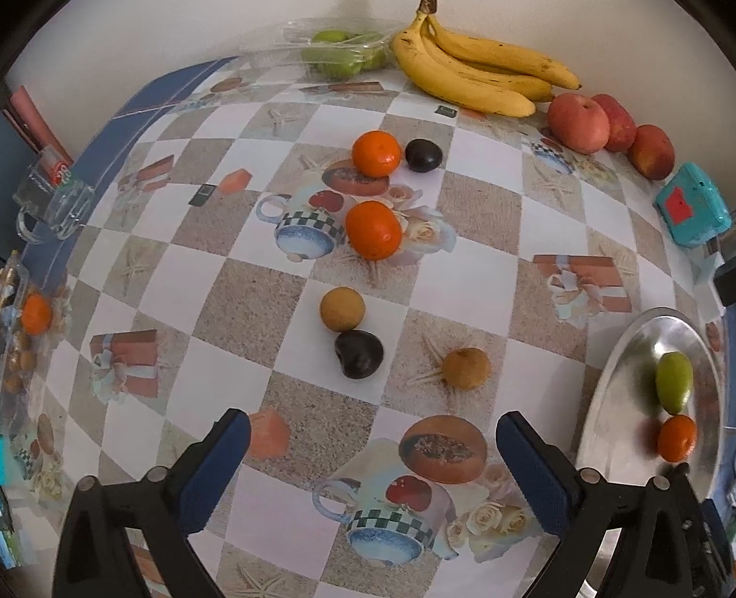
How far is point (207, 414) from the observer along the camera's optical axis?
15.7 cm

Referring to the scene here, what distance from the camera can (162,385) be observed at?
16.4 cm

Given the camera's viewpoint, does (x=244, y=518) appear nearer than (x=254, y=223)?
Yes

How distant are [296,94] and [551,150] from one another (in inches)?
11.02

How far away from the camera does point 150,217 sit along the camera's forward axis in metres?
0.219

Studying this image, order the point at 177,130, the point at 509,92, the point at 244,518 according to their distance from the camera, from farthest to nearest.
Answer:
1. the point at 177,130
2. the point at 509,92
3. the point at 244,518

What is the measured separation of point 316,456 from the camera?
0.149m

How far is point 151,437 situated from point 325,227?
0.197 m

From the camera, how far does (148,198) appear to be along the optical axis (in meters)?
0.228

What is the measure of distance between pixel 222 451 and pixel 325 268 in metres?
0.135

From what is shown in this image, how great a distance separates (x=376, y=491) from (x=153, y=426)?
158 mm

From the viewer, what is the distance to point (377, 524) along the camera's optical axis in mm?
132

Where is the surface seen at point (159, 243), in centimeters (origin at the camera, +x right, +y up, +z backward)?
(-18.0, 5.2, -20.7)

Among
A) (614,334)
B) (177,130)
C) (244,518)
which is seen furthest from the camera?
(177,130)

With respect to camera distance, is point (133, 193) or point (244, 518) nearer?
point (244, 518)

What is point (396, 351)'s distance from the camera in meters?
0.171

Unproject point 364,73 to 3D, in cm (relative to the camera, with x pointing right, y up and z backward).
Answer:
(-0.5, 28.0, -28.9)

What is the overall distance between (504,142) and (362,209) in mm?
178

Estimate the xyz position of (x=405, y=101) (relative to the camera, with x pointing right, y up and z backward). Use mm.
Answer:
(37, 207, -258)

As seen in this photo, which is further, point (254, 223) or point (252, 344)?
point (254, 223)

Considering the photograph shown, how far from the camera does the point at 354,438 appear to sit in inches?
6.01

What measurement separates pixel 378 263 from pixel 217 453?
148 millimetres

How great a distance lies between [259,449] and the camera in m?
0.150
